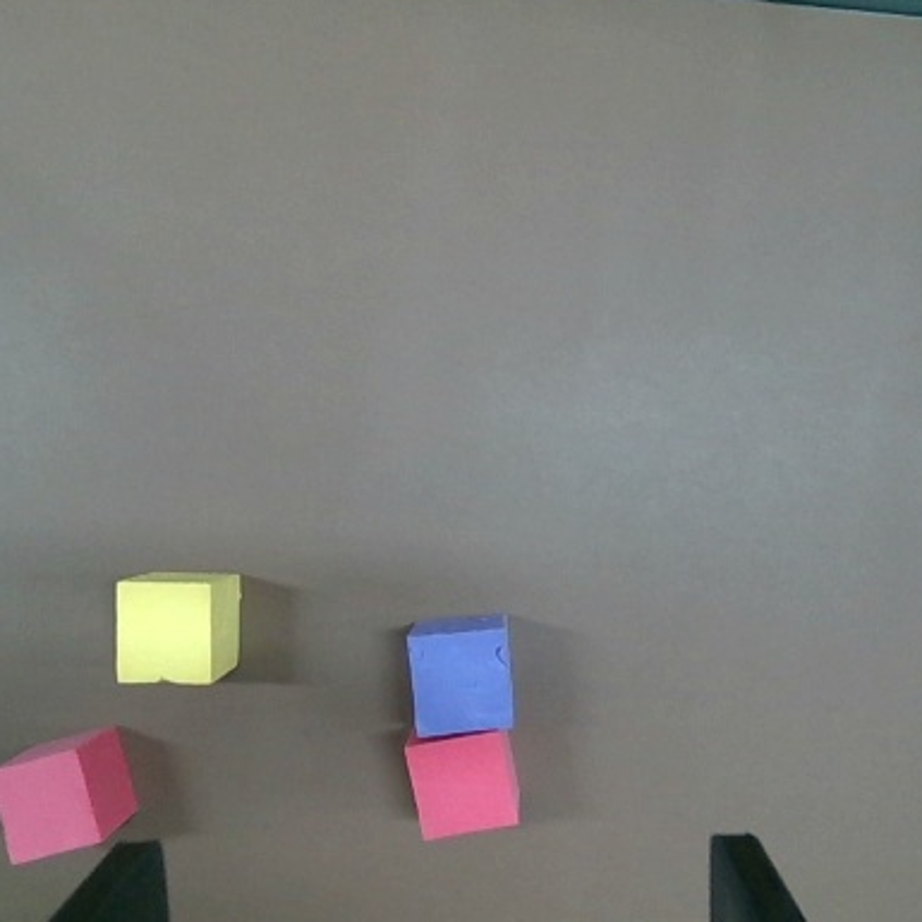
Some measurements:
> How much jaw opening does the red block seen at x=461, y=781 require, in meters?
Around 0.06 meters.
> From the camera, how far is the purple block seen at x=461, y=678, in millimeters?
Around 557 millimeters.
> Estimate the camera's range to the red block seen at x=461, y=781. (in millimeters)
Around 556 millimeters.
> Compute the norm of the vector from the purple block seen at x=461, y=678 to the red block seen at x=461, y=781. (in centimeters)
Around 6 centimeters.
